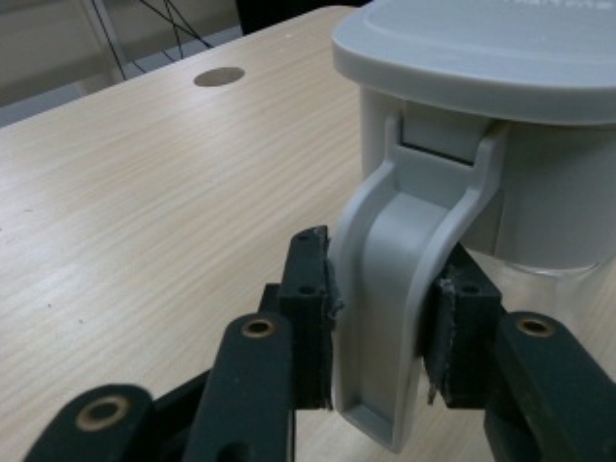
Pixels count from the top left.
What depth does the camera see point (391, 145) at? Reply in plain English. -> 83 millimeters or so.
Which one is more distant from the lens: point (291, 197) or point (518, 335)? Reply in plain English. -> Farther: point (291, 197)
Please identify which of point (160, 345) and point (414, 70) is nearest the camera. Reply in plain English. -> Point (414, 70) sits closer.
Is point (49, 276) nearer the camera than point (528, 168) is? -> No
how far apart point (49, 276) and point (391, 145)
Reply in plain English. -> They're about 204 millimeters apart.
